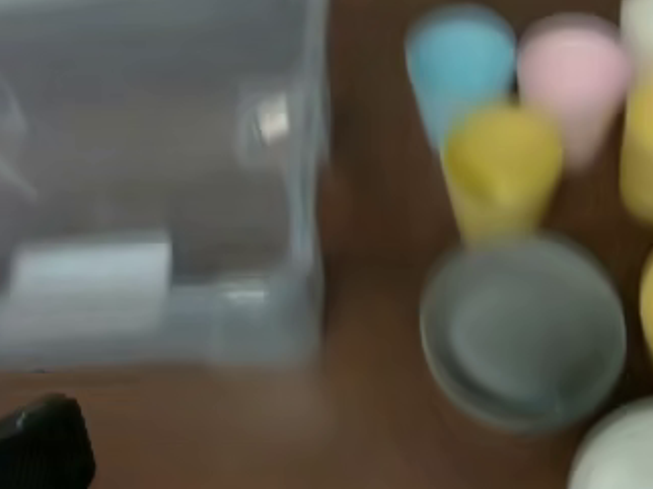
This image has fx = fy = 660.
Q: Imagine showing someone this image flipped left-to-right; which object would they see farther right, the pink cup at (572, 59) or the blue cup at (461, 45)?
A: the blue cup
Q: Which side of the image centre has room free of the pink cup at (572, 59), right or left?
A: left
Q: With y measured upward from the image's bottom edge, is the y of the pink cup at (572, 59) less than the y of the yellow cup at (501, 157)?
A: no
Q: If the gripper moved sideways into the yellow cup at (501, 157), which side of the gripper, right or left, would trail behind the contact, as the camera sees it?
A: left
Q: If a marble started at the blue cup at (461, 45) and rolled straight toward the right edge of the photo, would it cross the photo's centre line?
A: no
